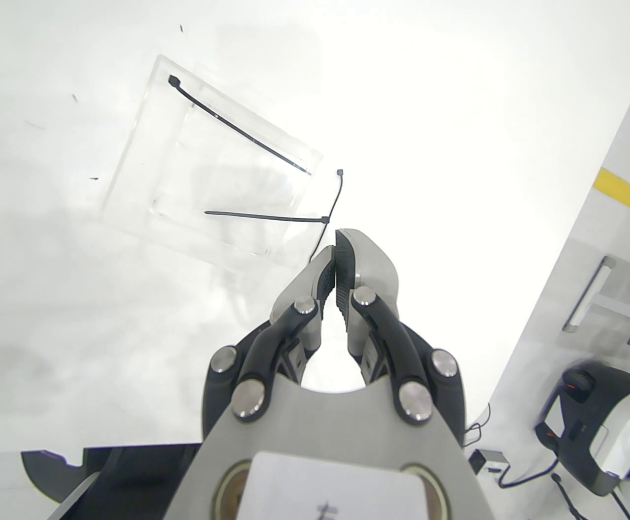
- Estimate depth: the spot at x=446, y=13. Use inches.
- The camera is 6.6 in from the spot at x=446, y=13.
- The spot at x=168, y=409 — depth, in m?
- Somewhere near 0.198 m.
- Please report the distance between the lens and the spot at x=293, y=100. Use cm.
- Roughly 15.9 cm.
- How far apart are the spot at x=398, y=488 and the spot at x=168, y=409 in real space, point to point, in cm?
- About 24.4 cm apart.
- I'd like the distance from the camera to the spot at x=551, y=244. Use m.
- Roughly 0.251 m.
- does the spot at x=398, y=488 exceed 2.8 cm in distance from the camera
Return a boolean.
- true
